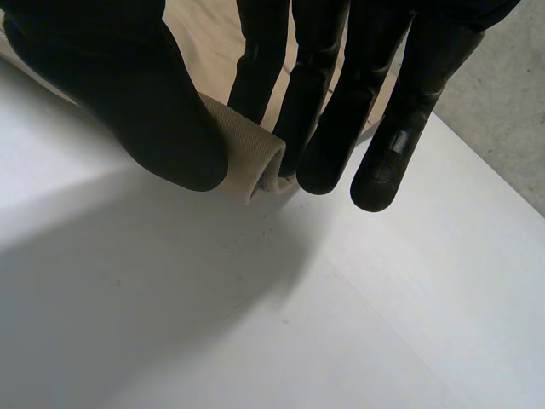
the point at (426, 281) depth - 23.2 cm
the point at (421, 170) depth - 36.4 cm
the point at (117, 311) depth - 11.5 cm
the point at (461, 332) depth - 21.9 cm
